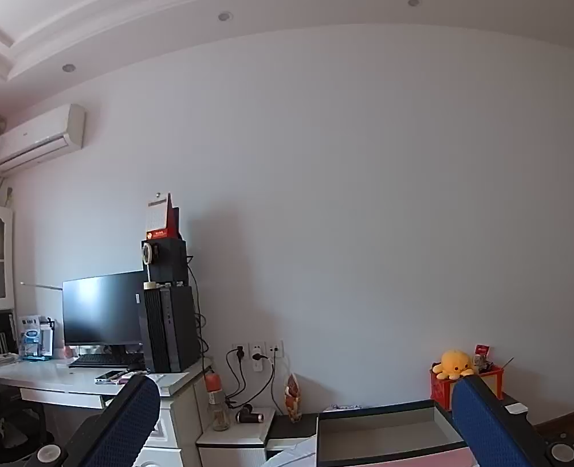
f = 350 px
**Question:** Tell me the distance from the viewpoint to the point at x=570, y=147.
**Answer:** 1.679 meters

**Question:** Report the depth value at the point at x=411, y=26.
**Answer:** 1.878 meters

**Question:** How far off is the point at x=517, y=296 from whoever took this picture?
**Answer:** 1.584 meters

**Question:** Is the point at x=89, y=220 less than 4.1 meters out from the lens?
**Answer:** yes

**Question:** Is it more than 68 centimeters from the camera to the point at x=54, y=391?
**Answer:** yes

